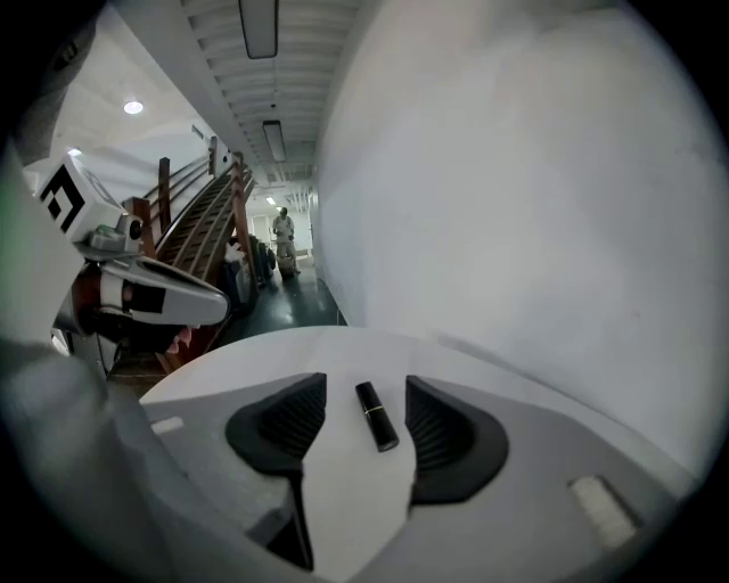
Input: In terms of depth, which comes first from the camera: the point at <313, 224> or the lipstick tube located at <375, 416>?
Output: Weighing the point at <313, 224> against the lipstick tube located at <375, 416> for camera distance, the nearer is the lipstick tube located at <375, 416>.
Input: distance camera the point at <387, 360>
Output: The camera sees the point at <387, 360> at a depth of 0.8 feet.
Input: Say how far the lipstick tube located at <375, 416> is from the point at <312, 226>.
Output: The distance of the lipstick tube located at <375, 416> from the point at <312, 226> is about 10.6 feet.
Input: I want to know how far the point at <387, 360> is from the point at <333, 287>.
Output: Going straight from the point at <387, 360> to the point at <333, 287> covers 5.9 feet.
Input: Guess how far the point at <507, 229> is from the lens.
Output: In camera coordinates, the point at <507, 229> has a depth of 0.7 feet.
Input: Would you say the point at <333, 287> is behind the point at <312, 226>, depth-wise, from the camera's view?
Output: No.
